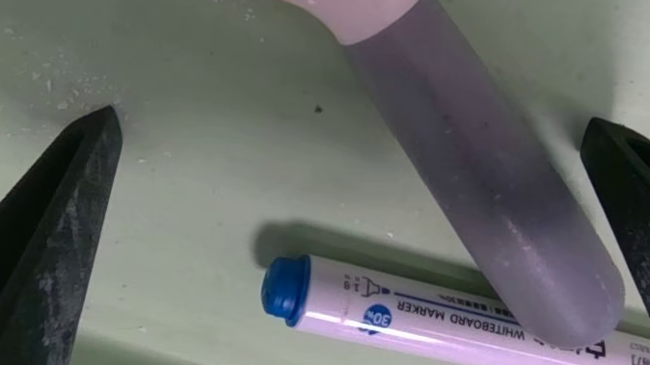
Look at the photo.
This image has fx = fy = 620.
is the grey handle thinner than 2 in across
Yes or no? yes
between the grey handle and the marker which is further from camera marker
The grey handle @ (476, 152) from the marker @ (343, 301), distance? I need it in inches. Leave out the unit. 1.7
